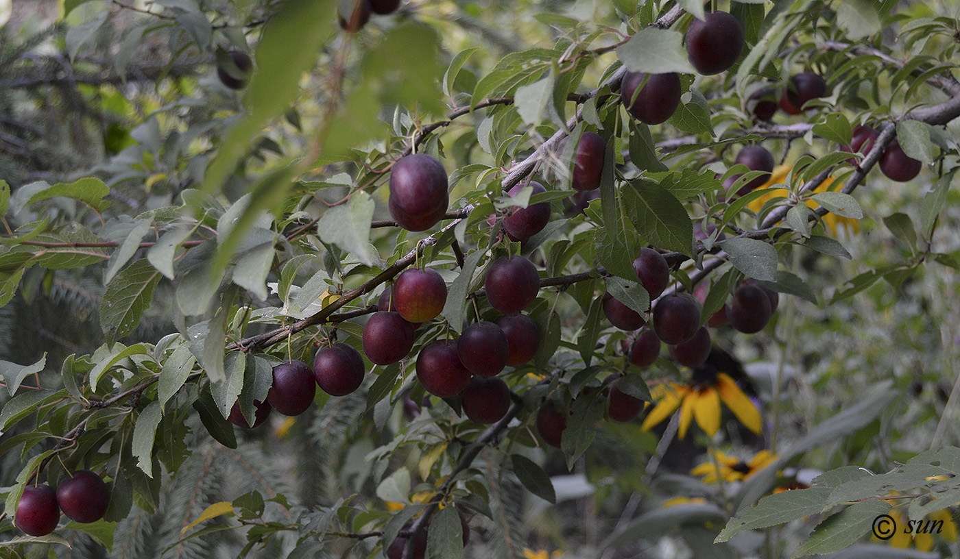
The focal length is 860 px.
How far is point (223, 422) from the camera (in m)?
0.341
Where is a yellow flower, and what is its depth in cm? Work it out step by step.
Position in the image: (703, 403)
Edge pixels: (657, 403), (753, 403)
Apparent span = 753 - 657 = 96 px
Actual span: about 6.7 cm
Depth = focal length * actual span / apparent span = 860 * 6.7 / 96 = 60.0 cm
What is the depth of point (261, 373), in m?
0.319
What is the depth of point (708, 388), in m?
0.606
